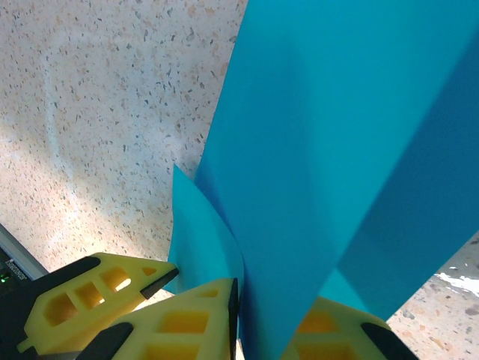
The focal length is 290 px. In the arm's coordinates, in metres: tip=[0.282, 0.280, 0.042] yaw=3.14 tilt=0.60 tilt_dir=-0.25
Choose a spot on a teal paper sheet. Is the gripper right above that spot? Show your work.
Teal paper sheet: pixel (205, 253)
Spot straight below the gripper: (244, 292)
Gap right in the picture ≈ -0.033 m
Gap up in the picture ≈ -0.007 m (measured in the arm's xy plane; from this camera angle, the point appears above the landing spot)
Picture right, in the arm's axes = (cos(yaw), sin(yaw)) = (cos(3.14), sin(3.14)) = (-1.000, 0.002)
Picture up, in the arm's axes = (-sin(yaw), cos(yaw)) = (-0.002, -1.000)
Move = gap right × picture right + gap up × picture up = -0.033 × (-1.000, 0.002) + (-0.007) × (-0.002, -1.000) = (0.033, 0.007) m
New position = tip + move = (0.282, 0.280) + (0.033, 0.007) = (0.315, 0.287) m
Distance to move = √(0.033² + 0.007²) = 0.034 m
Lined up (within 0.02 m)? 0.034 ≥ 0.02, so no
